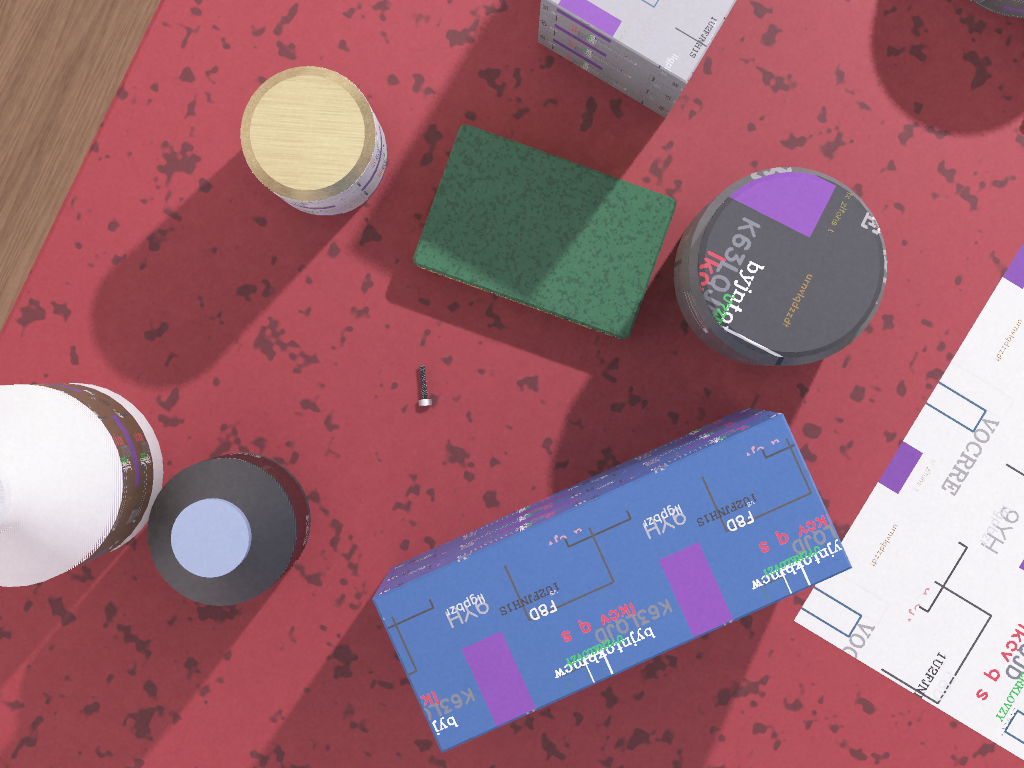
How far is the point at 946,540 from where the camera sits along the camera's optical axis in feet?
4.750

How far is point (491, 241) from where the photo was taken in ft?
4.654

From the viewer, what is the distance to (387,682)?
4.752ft

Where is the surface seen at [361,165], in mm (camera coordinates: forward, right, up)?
(1316, -59, 86)

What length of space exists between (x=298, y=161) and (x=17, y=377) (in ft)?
0.672

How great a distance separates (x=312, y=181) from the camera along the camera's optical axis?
4.309ft

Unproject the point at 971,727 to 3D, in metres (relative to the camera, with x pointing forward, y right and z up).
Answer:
(1.448, 0.198, -0.148)

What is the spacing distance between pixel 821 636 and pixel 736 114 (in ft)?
0.748

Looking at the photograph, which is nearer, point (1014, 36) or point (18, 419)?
point (18, 419)

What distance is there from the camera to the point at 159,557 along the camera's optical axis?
1.331 meters

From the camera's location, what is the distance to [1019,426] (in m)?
1.448

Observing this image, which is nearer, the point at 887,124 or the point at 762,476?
the point at 762,476

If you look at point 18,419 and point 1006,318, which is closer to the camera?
point 18,419

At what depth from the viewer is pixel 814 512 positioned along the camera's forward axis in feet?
4.091

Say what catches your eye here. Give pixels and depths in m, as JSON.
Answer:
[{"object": "sponge", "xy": [544, 232], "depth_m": 1.418}, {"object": "bottle", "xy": [228, 528], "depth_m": 1.290}]

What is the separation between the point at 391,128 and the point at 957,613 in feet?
1.054

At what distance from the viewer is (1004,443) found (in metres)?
1.448

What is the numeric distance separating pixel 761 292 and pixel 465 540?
174mm
